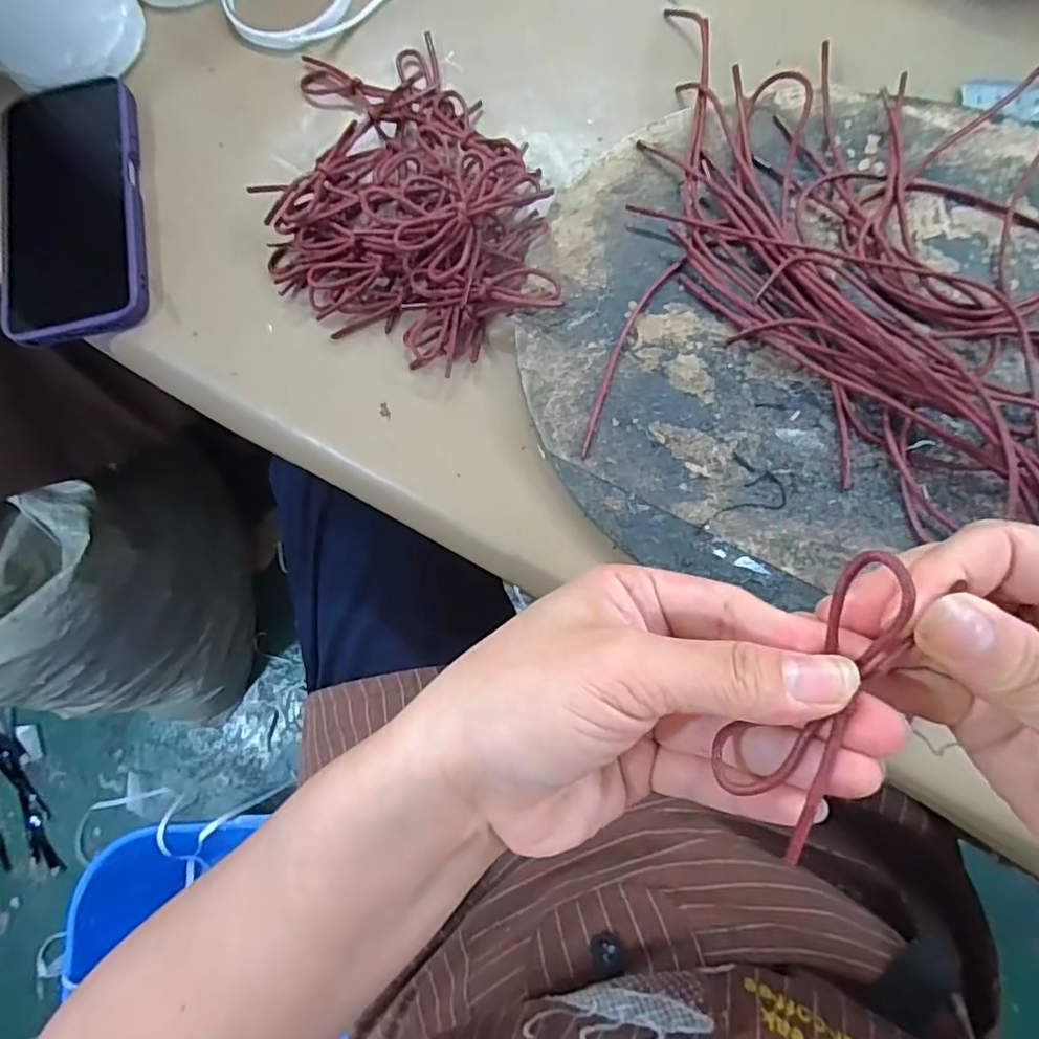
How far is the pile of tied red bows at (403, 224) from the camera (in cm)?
31.7
